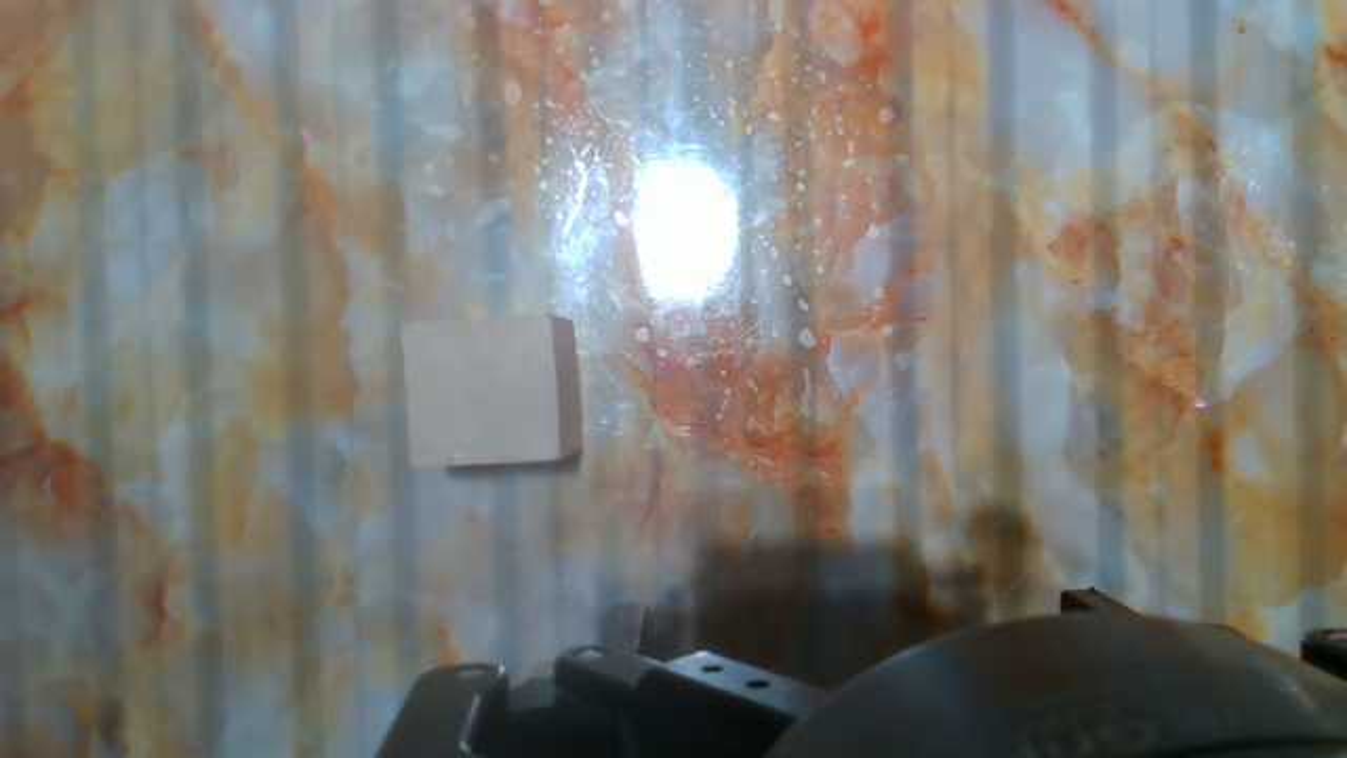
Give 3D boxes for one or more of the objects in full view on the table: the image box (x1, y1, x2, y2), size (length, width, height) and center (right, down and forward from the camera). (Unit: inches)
white square block: [402, 316, 581, 467], [2.5, 2.2, 2.4], [-2.8, 0.2, 15.7] in

